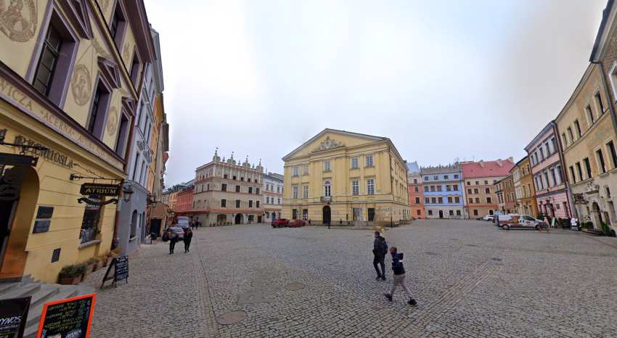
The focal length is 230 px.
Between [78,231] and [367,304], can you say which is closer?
[367,304]

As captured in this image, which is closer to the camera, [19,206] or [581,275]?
[19,206]

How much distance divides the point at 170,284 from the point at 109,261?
585 cm

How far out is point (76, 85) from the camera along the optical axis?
7711 mm

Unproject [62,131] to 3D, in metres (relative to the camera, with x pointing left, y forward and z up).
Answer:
(7.45, 6.97, 1.13)

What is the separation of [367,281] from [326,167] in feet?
109

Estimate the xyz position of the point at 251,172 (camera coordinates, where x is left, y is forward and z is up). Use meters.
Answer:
(13.51, 54.50, -0.95)

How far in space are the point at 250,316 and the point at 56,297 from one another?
4.88 meters

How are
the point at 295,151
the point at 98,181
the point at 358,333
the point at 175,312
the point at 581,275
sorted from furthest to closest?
the point at 295,151, the point at 98,181, the point at 581,275, the point at 175,312, the point at 358,333

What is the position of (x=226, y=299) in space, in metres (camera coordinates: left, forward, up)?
(2.31, 6.51, -3.71)

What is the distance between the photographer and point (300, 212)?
4159 cm

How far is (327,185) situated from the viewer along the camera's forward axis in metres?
40.2

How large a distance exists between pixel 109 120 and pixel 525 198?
4999 centimetres

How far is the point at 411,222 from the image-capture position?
149ft

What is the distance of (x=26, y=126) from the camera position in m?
5.43

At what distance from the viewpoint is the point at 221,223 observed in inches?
1826

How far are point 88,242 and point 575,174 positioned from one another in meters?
36.6

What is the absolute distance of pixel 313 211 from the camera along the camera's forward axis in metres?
40.2

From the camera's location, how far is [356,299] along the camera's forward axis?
6.41 m

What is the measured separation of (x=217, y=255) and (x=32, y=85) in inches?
416

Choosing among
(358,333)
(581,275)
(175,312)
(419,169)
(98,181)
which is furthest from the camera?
(419,169)

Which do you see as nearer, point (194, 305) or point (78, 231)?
point (194, 305)

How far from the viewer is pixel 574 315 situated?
5199 millimetres
